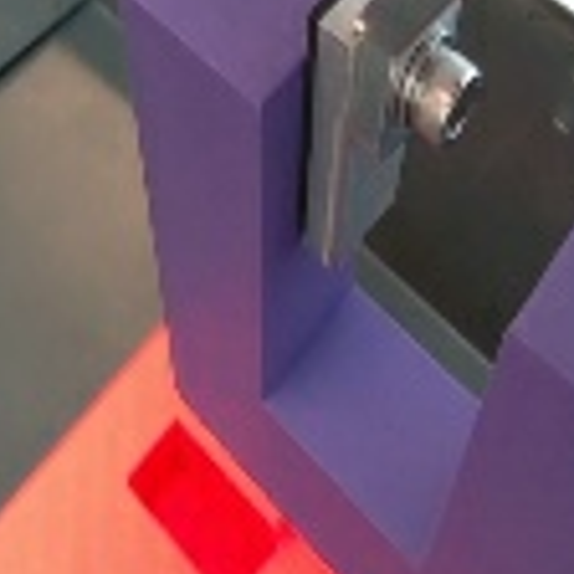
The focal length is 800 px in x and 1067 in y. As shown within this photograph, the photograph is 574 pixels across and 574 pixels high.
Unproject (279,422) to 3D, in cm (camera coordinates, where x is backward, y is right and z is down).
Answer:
(-17.0, -0.2, 2.2)

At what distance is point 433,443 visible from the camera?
0.17m

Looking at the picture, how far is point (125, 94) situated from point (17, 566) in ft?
0.89

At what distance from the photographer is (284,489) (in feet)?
0.61

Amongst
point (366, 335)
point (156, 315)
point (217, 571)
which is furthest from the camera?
point (156, 315)

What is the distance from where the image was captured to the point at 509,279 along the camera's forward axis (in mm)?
442

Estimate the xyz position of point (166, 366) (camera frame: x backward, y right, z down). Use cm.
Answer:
(-38.9, -5.9, 2.9)

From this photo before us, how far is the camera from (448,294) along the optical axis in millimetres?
468

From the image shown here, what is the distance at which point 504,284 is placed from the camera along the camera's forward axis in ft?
1.46

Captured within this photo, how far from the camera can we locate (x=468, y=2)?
405 mm

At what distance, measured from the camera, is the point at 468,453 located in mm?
122

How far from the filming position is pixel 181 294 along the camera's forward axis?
0.554 feet

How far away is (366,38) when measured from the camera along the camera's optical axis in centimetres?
10.9

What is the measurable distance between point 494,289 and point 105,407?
217mm

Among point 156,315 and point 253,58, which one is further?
point 156,315

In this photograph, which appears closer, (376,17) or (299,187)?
(376,17)

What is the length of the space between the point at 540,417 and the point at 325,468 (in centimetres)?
6.7

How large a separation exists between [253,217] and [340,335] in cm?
5.4

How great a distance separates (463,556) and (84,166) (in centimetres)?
41.0

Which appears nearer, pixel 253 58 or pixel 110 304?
pixel 253 58

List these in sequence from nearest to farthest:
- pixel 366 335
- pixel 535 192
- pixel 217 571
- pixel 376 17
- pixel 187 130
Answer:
pixel 376 17, pixel 187 130, pixel 366 335, pixel 217 571, pixel 535 192

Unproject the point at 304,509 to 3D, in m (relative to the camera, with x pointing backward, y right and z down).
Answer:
(-0.185, 0.004, 0.039)

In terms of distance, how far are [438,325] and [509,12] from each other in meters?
0.14
